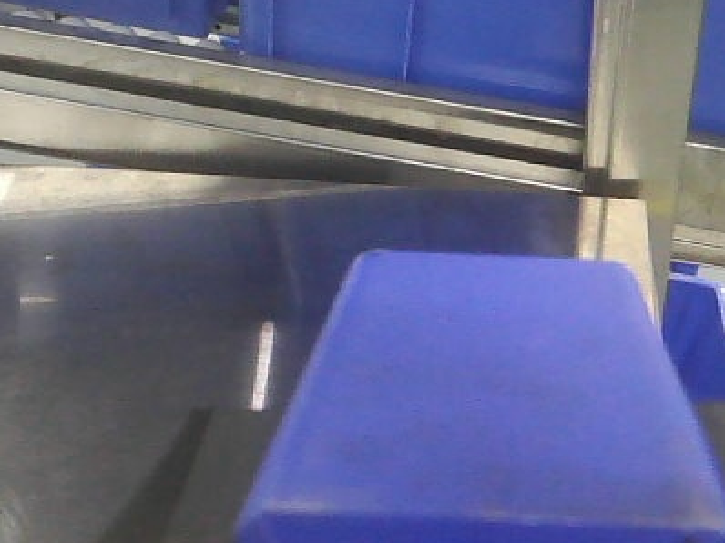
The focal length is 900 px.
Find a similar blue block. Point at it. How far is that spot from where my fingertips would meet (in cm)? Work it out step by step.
Where the fingertips would meet: at (481, 446), depth ≈ 12.0 cm
Similar blue block: at (490, 505), depth ≈ 7.4 cm
Forward = object depth - fingertip depth = 7.4 - 12.0 = -4.6 cm
Right of the fingertips ≈ 0.1 cm
Down from the fingertips ≈ -0.7 cm
Straight-line distance = sqrt(forward^2 + right^2 + down^2) = sqrt((-4.6)^2 + 0.1^2 + (-0.7)^2) = 4.7 cm
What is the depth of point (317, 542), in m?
0.073
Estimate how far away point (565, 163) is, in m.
0.648
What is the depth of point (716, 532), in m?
0.080
